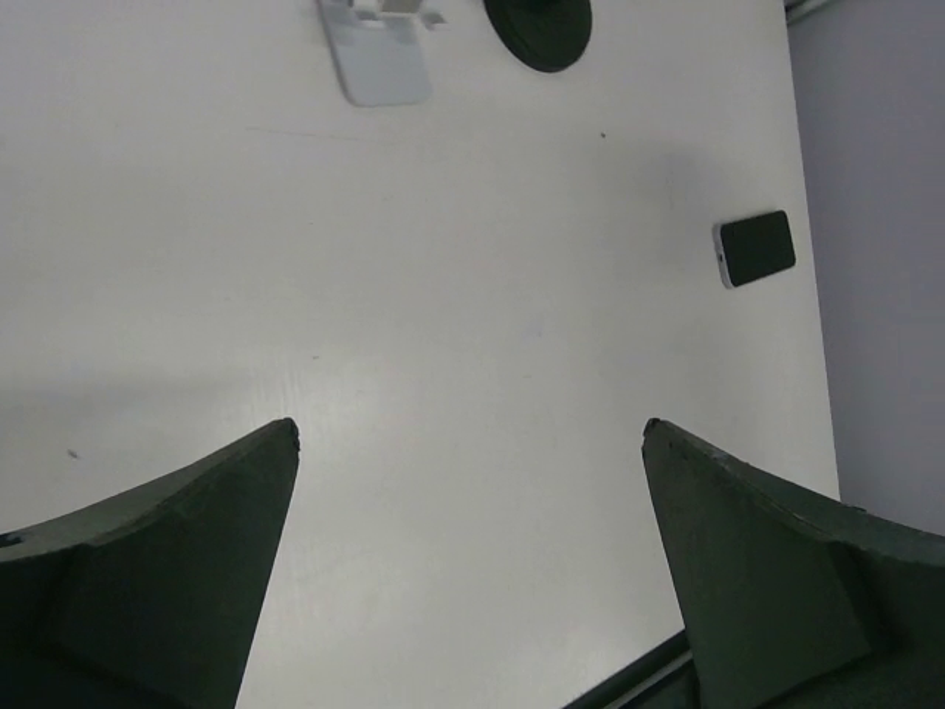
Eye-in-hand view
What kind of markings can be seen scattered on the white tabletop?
Small dark specks and faint scratches
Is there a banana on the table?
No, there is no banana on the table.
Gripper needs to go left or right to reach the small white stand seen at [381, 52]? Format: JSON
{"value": "left"}
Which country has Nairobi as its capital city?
Kenya
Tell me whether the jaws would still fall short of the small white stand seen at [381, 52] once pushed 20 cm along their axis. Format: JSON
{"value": true}
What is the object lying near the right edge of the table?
It is a small flat rectangular object with rounded corners, a black top and a pale side.
